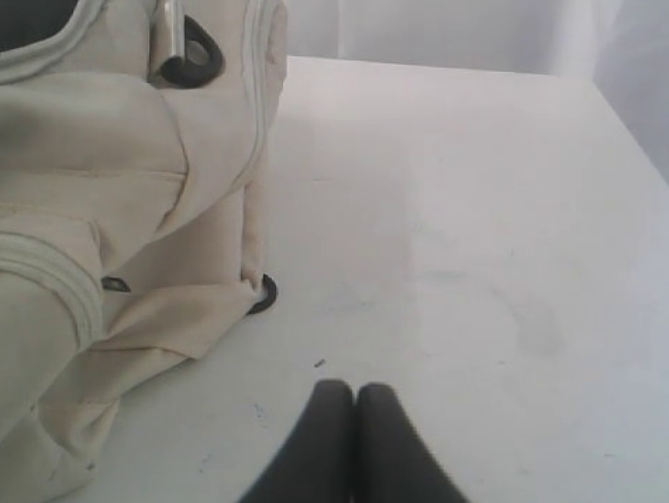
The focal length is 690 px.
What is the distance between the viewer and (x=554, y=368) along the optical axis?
36.4 centimetres

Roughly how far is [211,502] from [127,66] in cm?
18.6

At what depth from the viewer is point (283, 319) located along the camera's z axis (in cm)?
38.6

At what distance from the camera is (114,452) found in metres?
0.310

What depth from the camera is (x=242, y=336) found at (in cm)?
37.3

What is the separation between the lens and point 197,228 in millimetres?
351

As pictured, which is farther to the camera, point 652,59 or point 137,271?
point 652,59

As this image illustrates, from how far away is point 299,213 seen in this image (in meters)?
0.473

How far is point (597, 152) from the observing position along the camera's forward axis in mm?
568

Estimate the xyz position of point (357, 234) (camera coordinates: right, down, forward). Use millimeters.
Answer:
(15, -11, 456)

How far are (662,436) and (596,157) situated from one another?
0.953ft

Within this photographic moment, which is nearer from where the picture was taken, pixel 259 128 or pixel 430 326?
pixel 259 128

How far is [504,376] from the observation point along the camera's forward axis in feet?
1.174

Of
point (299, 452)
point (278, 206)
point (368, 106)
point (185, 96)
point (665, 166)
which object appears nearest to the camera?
point (299, 452)

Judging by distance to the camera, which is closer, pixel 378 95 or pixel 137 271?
pixel 137 271

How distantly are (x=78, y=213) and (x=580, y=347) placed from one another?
269 mm

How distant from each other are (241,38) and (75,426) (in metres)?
0.198

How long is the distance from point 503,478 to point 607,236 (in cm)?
22.5

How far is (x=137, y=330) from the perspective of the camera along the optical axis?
343 mm

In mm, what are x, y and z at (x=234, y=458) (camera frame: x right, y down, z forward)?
(-44, 92, 310)

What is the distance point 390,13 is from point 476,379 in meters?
0.510

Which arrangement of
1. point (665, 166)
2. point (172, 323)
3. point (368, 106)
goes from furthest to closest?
point (665, 166)
point (368, 106)
point (172, 323)

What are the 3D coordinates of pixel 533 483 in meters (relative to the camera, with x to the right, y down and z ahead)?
(0.088, 0.103, 0.306)
